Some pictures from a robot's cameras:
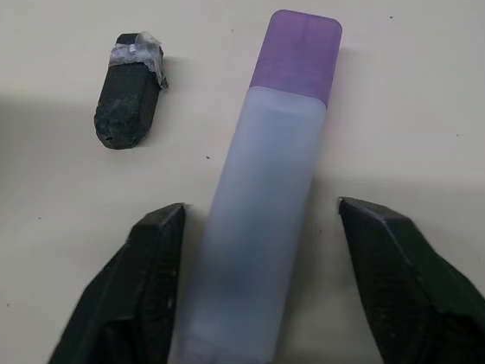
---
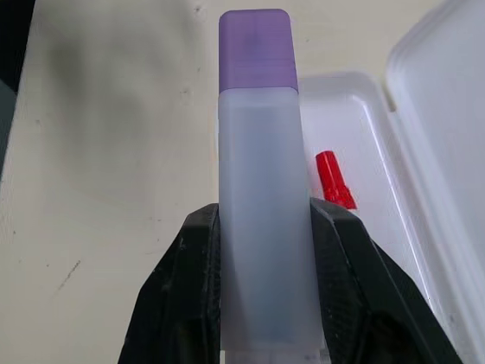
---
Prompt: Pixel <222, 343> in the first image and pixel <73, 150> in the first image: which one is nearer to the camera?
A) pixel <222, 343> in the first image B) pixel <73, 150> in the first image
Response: A)

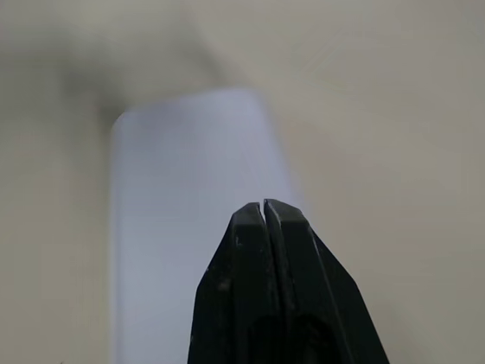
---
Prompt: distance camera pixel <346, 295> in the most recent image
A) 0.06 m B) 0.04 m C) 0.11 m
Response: A)

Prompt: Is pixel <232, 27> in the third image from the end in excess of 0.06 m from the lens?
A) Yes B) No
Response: A)

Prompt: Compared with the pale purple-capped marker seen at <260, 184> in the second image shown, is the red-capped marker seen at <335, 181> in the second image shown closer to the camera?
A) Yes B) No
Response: B)

